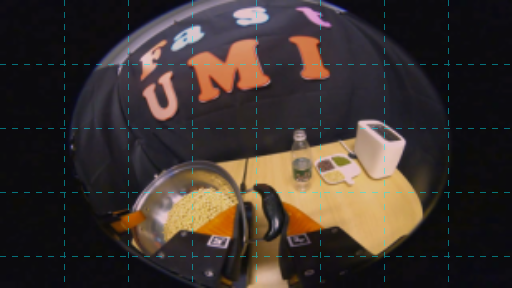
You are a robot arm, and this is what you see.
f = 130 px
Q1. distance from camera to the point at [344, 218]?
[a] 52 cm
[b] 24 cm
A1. [b] 24 cm

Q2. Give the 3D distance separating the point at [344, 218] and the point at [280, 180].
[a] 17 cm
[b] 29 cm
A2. [b] 29 cm

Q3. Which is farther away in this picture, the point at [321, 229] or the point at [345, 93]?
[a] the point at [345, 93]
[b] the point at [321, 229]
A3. [a] the point at [345, 93]

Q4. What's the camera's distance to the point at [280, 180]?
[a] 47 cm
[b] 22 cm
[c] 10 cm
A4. [a] 47 cm

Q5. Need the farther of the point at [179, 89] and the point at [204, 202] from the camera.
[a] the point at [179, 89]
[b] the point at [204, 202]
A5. [a] the point at [179, 89]

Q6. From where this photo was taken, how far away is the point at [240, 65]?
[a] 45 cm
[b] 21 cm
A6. [a] 45 cm

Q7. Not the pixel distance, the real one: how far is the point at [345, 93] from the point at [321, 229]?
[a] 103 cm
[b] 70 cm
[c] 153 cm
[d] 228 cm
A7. [b] 70 cm

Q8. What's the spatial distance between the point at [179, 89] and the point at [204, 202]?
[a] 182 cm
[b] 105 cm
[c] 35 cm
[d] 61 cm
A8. [d] 61 cm

